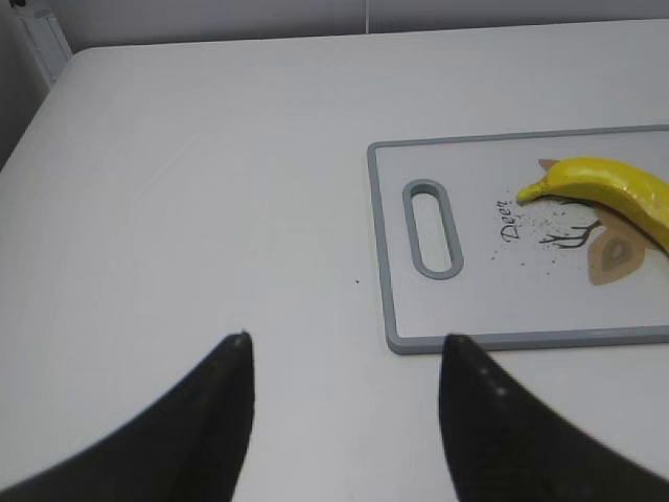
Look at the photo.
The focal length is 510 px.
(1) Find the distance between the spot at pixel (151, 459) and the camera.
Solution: around 2.8 in
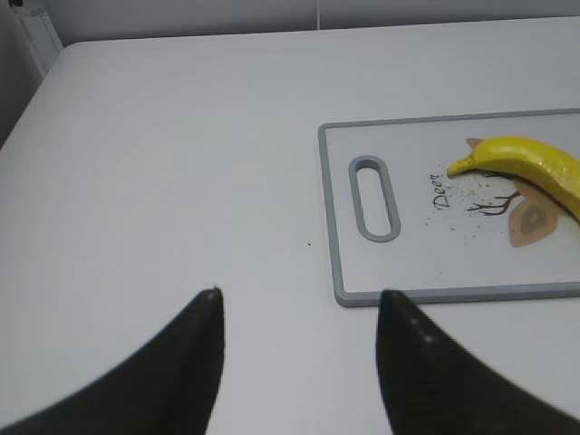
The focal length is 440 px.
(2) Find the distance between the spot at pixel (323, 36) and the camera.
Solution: around 24.9 in
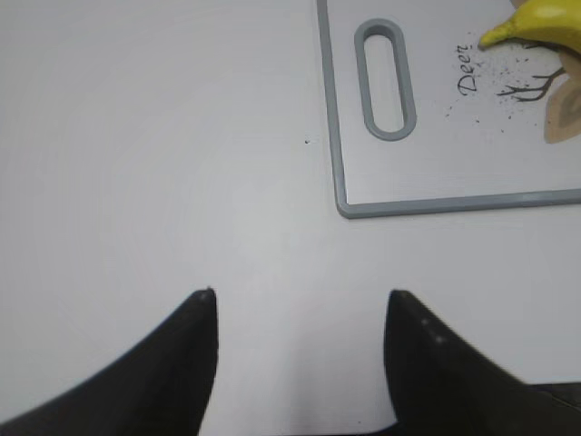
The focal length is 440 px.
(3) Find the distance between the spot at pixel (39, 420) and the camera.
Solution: around 2.5 in
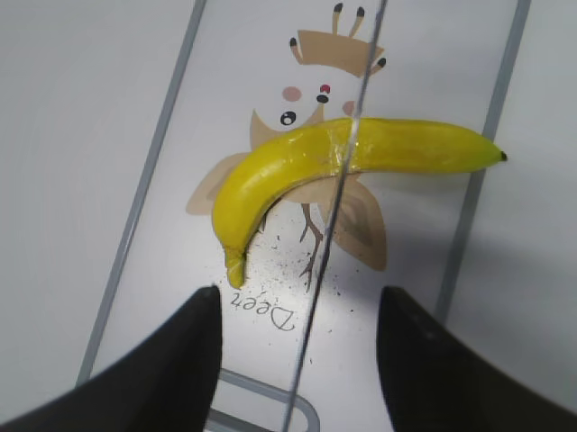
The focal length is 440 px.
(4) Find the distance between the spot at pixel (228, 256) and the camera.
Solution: around 10.7 in
